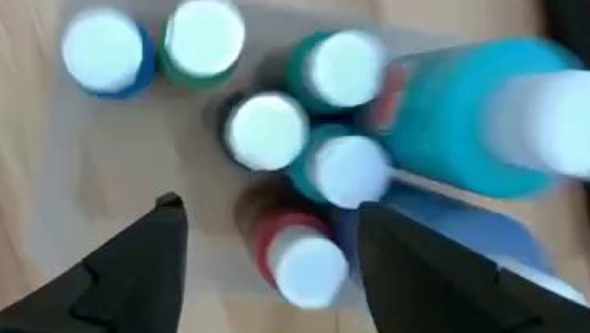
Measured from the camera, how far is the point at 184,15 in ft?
0.566

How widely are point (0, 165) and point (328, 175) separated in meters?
0.175

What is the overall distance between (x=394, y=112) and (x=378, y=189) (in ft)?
0.098

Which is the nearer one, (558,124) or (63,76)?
(558,124)

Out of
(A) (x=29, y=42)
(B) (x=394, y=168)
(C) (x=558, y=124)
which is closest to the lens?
(C) (x=558, y=124)

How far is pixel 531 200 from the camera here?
32.9 cm

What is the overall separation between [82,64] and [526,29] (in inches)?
10.03

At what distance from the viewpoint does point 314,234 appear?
197 mm

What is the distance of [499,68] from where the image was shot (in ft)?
0.512

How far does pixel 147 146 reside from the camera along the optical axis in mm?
270

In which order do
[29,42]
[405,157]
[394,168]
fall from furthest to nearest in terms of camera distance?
[29,42] → [394,168] → [405,157]

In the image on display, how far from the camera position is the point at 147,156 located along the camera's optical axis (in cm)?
27.1

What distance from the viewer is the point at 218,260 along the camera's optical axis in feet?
0.946

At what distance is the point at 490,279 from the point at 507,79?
0.090 meters

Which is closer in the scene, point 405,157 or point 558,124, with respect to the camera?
point 558,124

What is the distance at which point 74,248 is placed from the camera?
26.8 centimetres

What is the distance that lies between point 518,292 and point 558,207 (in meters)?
0.289

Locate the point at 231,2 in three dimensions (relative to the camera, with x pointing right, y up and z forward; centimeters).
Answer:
(-3.4, 8.7, 27.0)

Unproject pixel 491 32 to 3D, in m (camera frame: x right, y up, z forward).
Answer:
(0.110, 0.076, 0.308)

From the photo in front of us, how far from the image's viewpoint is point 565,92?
13.7cm

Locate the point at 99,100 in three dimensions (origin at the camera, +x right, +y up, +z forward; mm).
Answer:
(-102, 35, 261)

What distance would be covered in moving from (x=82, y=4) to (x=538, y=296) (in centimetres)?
24.9

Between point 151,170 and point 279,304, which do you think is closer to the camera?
point 151,170
